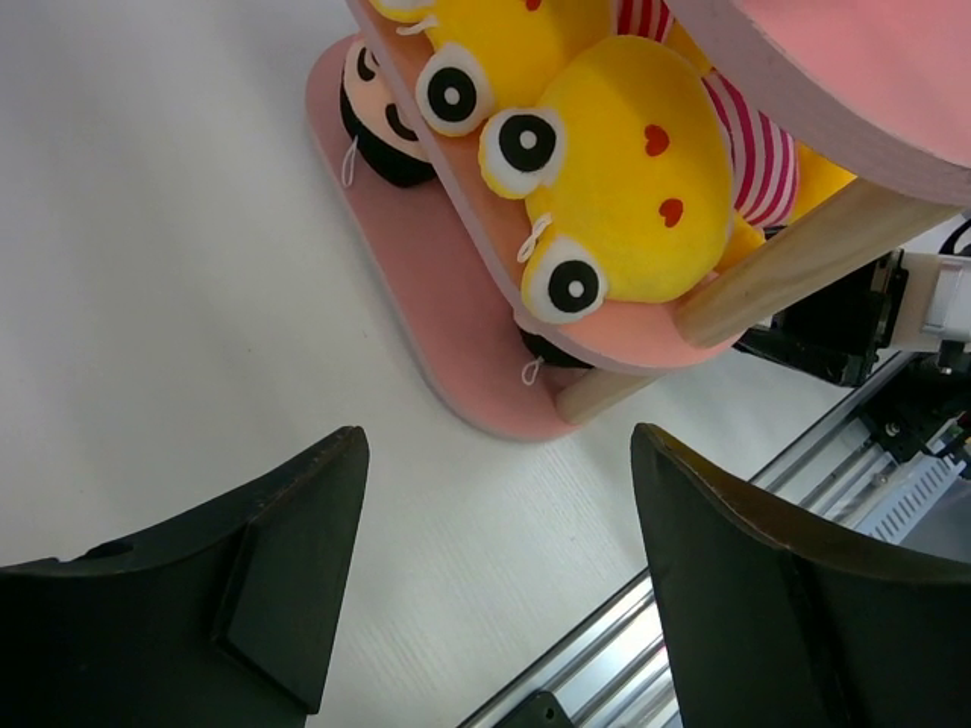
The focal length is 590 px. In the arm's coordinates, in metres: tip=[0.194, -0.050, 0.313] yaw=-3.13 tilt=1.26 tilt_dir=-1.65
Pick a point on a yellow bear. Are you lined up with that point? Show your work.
Yellow bear: at (501, 49)
Spot straight below the gripper: (388, 542)
Gap right in the image ~ 0.015 m
Gap up in the image ~ 0.195 m
Image right, in the arm's axes = (cos(yaw), sin(yaw)) = (cos(-3.13), sin(-3.13)) = (-1.000, -0.012)
Image up, in the arm's axes = (-sin(yaw), cos(yaw)) = (0.012, -1.000)
Move = gap right * image right + gap up * image up = 0.015 * (-1.000, -0.012) + 0.195 * (0.012, -1.000) = (-0.013, -0.195) m
Target = tip + move = (0.194, -0.050) + (-0.013, -0.195) = (0.181, -0.245) m
Distance to move = sqrt((-0.013)**2 + (-0.195)**2) = 0.195 m
Lined up (within 0.02 m)? 0.195 >= 0.02, so no
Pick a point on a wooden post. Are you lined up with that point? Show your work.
Wooden post: at (865, 220)
Spot straight below the gripper: (388, 542)
Gap right in the image ~ 0.138 m
Gap up in the image ~ 0.090 m
Image right, in the arm's axes = (cos(yaw), sin(yaw)) = (cos(-3.13), sin(-3.13)) = (-1.000, -0.012)
Image up, in the arm's axes = (-sin(yaw), cos(yaw)) = (0.012, -1.000)
Move = gap right * image right + gap up * image up = 0.138 * (-1.000, -0.012) + 0.090 * (0.012, -1.000) = (-0.137, -0.092) m
Target = tip + move = (0.194, -0.050) + (-0.137, -0.092) = (0.057, -0.142) m
Distance to move = sqrt((-0.137)**2 + (-0.092)**2) = 0.165 m
Lined up (within 0.02 m)? 0.165 >= 0.02, so no
